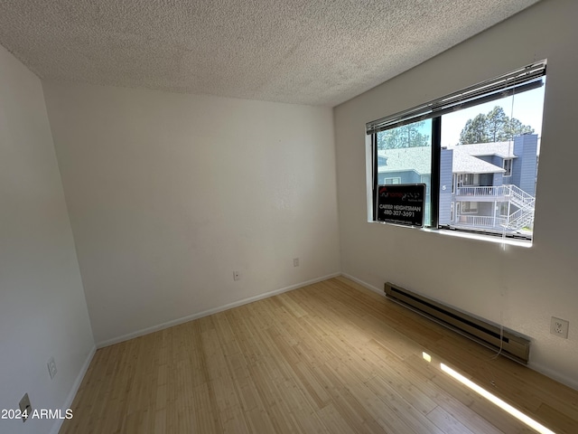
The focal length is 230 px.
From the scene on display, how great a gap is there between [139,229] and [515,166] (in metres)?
3.21

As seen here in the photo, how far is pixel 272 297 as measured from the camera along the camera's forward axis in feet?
9.70

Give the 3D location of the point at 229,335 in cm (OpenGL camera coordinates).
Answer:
(-58, -117, -223)

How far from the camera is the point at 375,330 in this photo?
2.16m

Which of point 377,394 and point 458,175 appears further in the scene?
point 458,175

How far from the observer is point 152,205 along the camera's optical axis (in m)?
2.28

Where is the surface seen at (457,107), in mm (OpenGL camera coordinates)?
(1410, 919, -1902)

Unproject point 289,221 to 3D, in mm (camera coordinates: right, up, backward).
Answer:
(6, -66, -3020)

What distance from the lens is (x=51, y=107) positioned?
1889mm

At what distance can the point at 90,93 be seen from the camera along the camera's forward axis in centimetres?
199

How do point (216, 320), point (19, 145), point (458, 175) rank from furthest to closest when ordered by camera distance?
point (216, 320)
point (458, 175)
point (19, 145)

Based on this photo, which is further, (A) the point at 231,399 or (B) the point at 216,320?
(B) the point at 216,320

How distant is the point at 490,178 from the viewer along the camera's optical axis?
1.81m

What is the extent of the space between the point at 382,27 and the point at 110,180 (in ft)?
8.29

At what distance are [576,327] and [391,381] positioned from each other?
3.88 feet

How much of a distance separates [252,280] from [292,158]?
1638 mm

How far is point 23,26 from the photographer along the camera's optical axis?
1.29 metres

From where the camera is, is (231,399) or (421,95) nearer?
(231,399)

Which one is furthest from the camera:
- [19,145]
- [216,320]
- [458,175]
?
[216,320]

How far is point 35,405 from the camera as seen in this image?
1271 millimetres

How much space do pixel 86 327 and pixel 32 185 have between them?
4.26 ft

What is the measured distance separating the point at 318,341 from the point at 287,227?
4.59 feet

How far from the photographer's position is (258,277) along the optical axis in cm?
289
